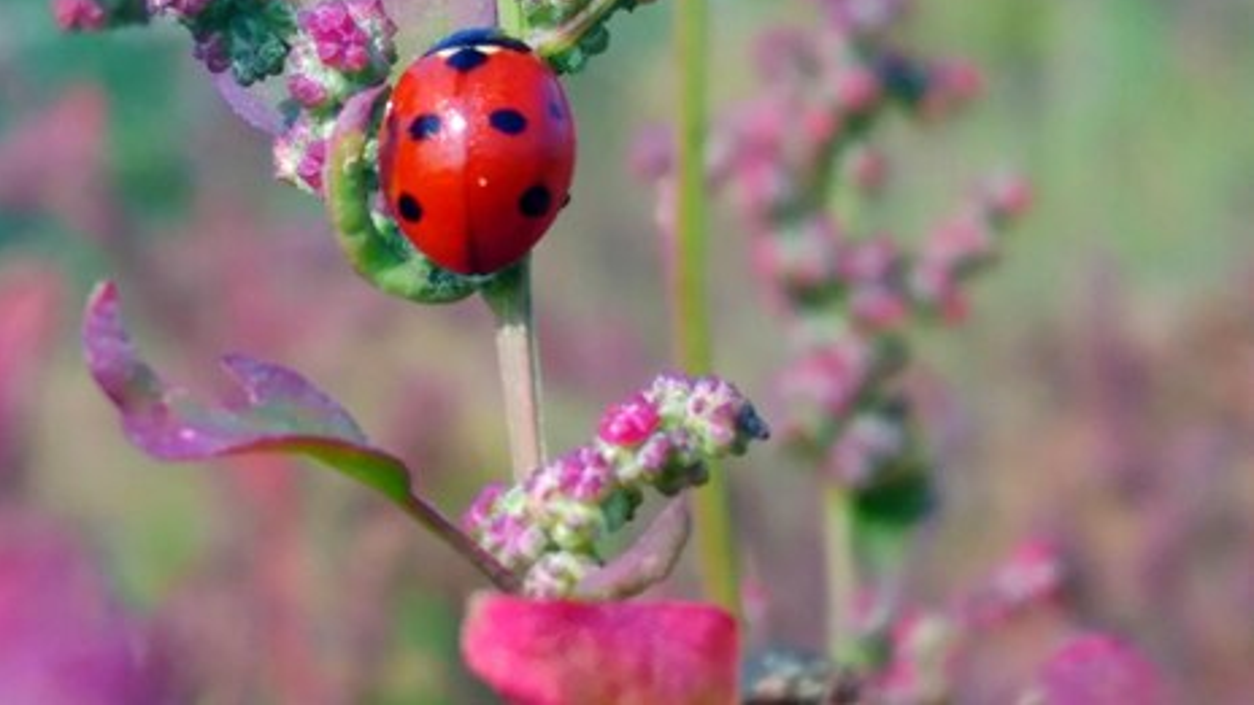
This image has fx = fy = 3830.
the red ladybug shell seen at (477, 152) distance to camera ... 11.0cm.
Euclidean the purple leaf seen at (252, 420)–the red ladybug shell seen at (477, 152) ... 1.2cm.
the purple leaf seen at (252, 420) z-depth ... 10.3cm.
pixel (709, 428) range from camera ... 10.2cm.
